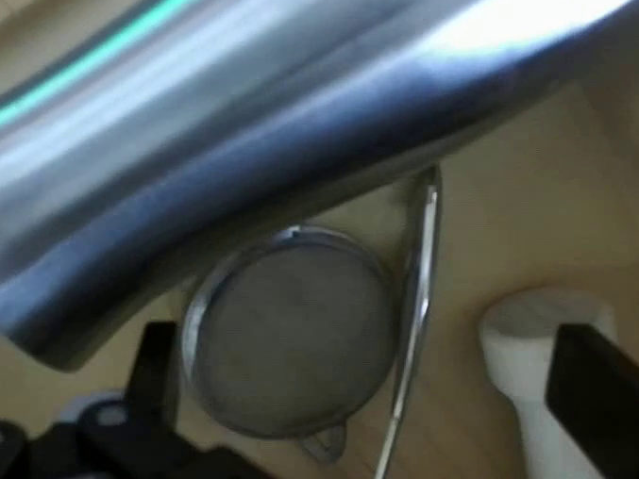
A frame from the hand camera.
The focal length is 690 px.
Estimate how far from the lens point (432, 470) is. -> It's roughly 24.5 centimetres from the lens.
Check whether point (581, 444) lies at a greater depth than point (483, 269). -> no
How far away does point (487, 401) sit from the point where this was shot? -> It's 24.4 centimetres away.
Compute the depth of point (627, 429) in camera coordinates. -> Close to 13.7 centimetres.
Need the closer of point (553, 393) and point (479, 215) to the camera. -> Point (553, 393) is nearer.
